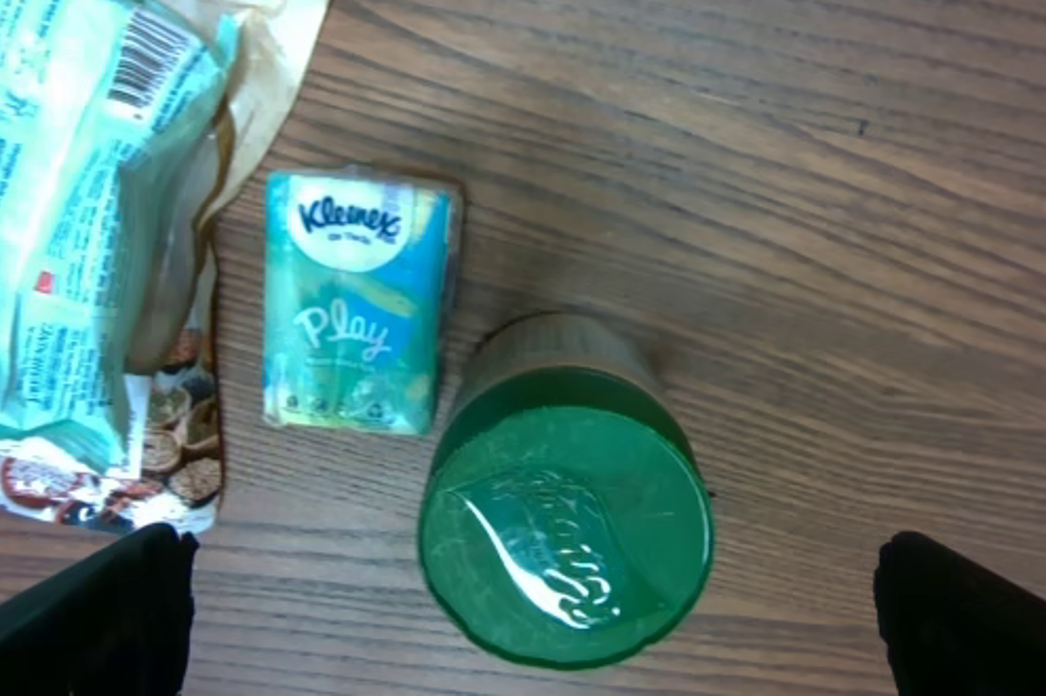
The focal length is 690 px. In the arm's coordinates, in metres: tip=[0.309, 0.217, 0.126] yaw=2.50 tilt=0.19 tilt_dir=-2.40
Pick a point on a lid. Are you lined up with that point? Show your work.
Lid: at (568, 509)
Going straight down, the gripper lands at: (542, 425)
Gap right in the image: about 0.006 m
Gap up in the image: about -0.019 m
Image right, in the arm's axes = (cos(yaw), sin(yaw)) = (cos(2.50), sin(2.50)) = (-0.801, 0.598)
Image up, in the arm's axes = (-sin(yaw), cos(yaw)) = (-0.598, -0.801)
Move = gap right * image right + gap up * image up = 0.006 * (-0.801, 0.598) + (-0.019) * (-0.598, -0.801) = (0.007, 0.019) m
New position = tip + move = (0.309, 0.217) + (0.007, 0.019) = (0.316, 0.236) m
Distance to move = sqrt(0.007^2 + 0.019^2) = 0.02025 m
Lined up (within 0.02 m)? 0.02025 >= 0.02, so no
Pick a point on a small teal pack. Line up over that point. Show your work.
Small teal pack: at (361, 222)
Going straight down, the gripper lands at: (542, 425)
Gap right in the image: about -0.049 m
Gap up in the image: about 0.036 m
Image right, in the arm's axes = (cos(yaw), sin(yaw)) = (cos(2.50), sin(2.50)) = (-0.801, 0.598)
Image up, in the arm's axes = (-sin(yaw), cos(yaw)) = (-0.598, -0.801)
Move = gap right * image right + gap up * image up = -0.049 * (-0.801, 0.598) + 0.036 * (-0.598, -0.801) = (0.018, -0.058) m
New position = tip + move = (0.309, 0.217) + (0.018, -0.058) = (0.327, 0.159) m
Distance to move = sqrt(0.018^2 + (-0.058)^2) = 0.061 m
Lined up already (within 0.02 m)? 0.061 >= 0.02, so no
